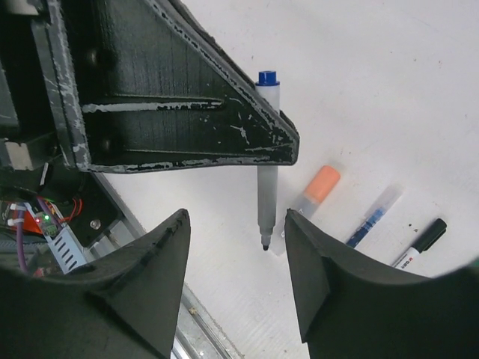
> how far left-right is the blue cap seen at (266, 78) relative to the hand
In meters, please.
Right: 0.011 meters.
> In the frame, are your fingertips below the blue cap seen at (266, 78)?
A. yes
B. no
A
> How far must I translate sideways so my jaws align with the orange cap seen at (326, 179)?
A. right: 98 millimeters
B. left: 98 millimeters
A
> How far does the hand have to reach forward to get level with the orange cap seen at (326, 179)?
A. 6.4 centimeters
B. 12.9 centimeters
B
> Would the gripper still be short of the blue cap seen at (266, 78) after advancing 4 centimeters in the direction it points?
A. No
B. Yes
A
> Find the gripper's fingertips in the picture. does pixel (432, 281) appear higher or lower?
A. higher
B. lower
B
